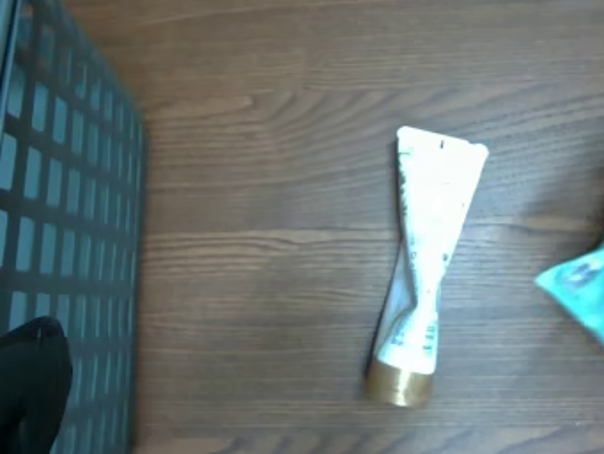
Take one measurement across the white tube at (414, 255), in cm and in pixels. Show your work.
True size ≈ 21.0 cm
Endpoints: (380, 400), (444, 136)
Size in pixels = √((444 − 380)² + (400 − 136)²) = 272 px
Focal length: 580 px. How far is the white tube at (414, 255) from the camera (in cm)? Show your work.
Distance = focal length × true size / size in pixels = 580 × 21.0 / 272 = 44.8 cm
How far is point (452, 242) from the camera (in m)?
0.448
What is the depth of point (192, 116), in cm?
52.5
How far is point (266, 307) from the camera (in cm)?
47.8
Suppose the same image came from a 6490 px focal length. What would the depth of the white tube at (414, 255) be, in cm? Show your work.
Distance = focal length × true size / size in pixels = 6490 × 21.0 / 272 = 501.1 cm
